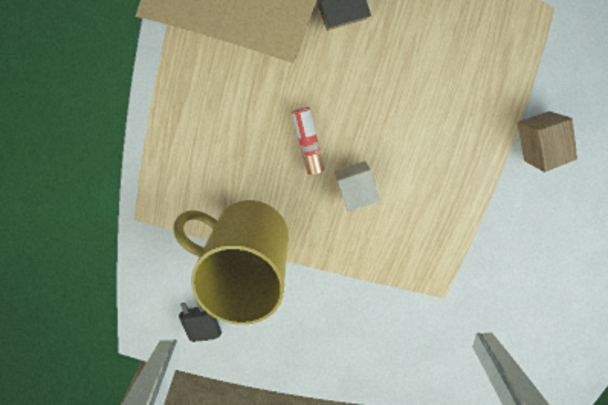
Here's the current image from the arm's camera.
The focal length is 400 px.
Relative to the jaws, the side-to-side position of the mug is 70 mm left.
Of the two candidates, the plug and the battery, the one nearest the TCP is the battery.
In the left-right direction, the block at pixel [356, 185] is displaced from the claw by 50 mm right.
